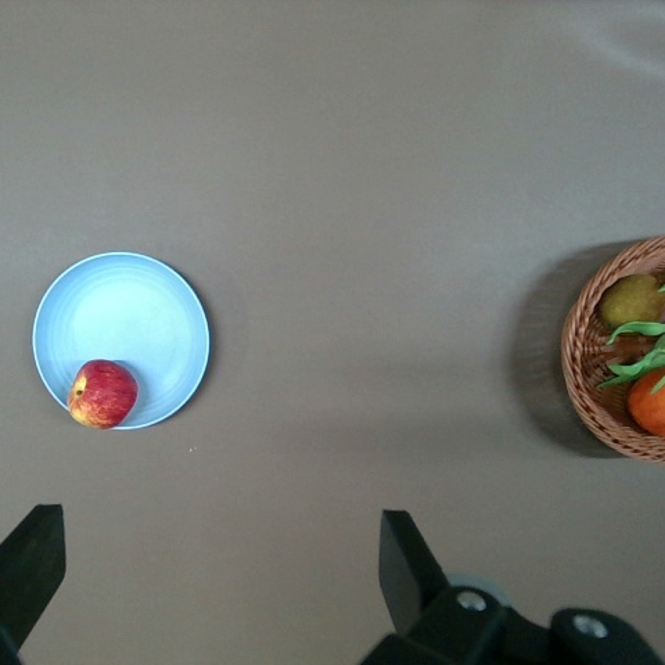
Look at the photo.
[INFO] end effector tip to the apple at (x=103, y=395) distance (metres): 0.430
